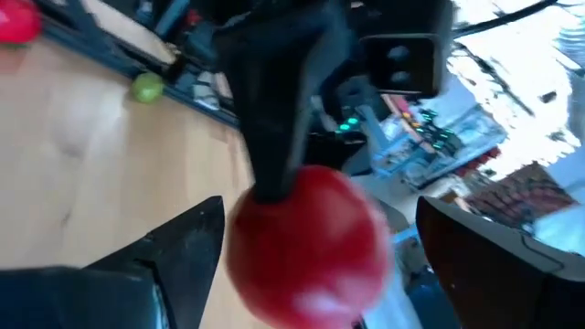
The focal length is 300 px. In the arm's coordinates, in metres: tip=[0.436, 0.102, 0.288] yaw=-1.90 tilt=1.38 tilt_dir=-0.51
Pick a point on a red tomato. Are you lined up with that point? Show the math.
Red tomato: pixel (312, 257)
Where the gripper would land if lowered vertically: (320, 215)
Gap right in the image: about 0.002 m
Gap up in the image: about -0.014 m
Image right, in the arm's axes = (cos(yaw), sin(yaw)) = (cos(-1.90), sin(-1.90)) = (-0.323, -0.946)
Image up, in the arm's axes = (-sin(yaw), cos(yaw)) = (0.946, -0.323)
Move = gap right * image right + gap up * image up = 0.002 * (-0.323, -0.946) + (-0.014) * (0.946, -0.323) = (-0.014, 0.003) m
Target = tip + move = (0.436, 0.102) + (-0.014, 0.003) = (0.422, 0.105) m
Distance to move = sqrt((-0.014)^2 + 0.003^2) = 0.014 m
Lined up (within 0.02 m)? 0.014 < 0.02, so yes
